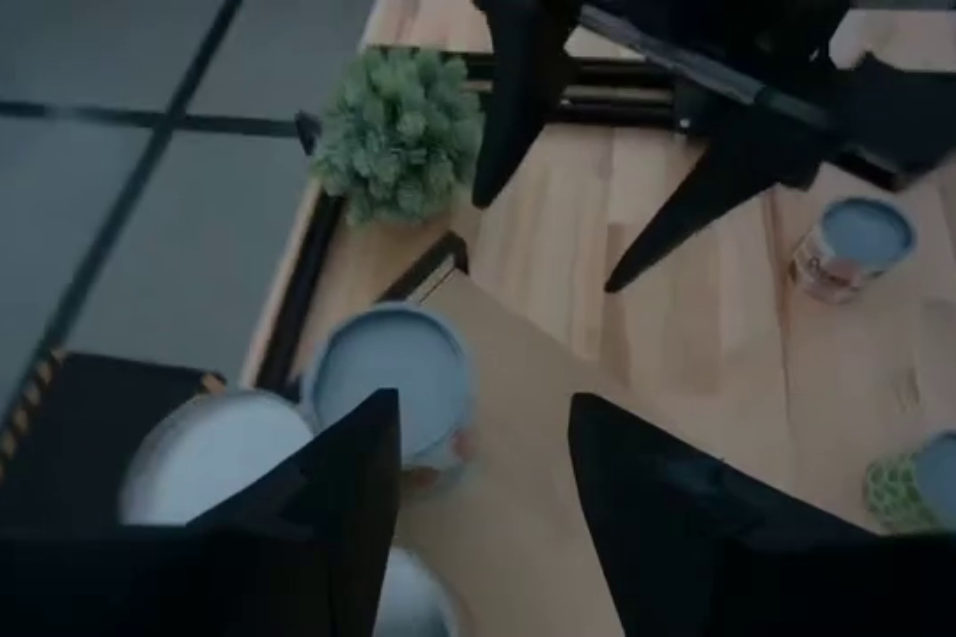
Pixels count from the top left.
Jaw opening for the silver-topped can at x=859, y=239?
About 5.6 centimetres across.
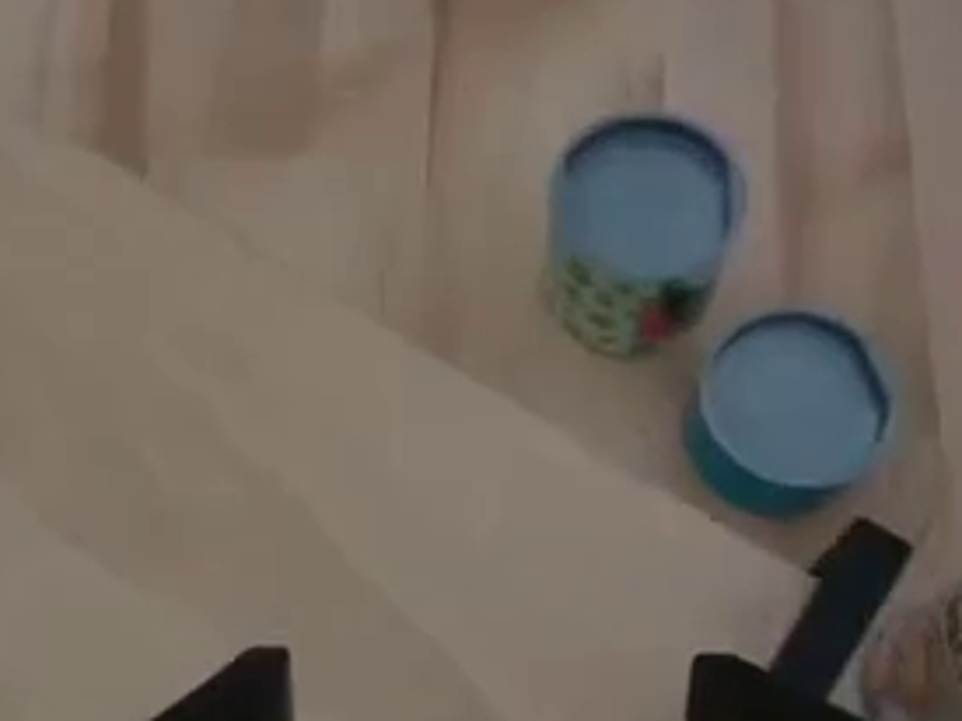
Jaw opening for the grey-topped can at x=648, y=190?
About 5.9 centimetres across.
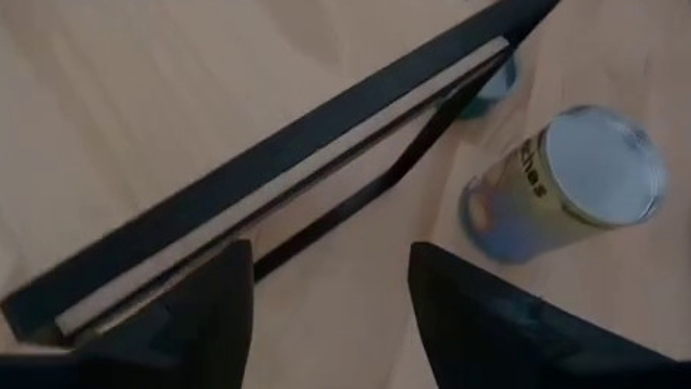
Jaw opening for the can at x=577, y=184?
About 6.2 centimetres across.
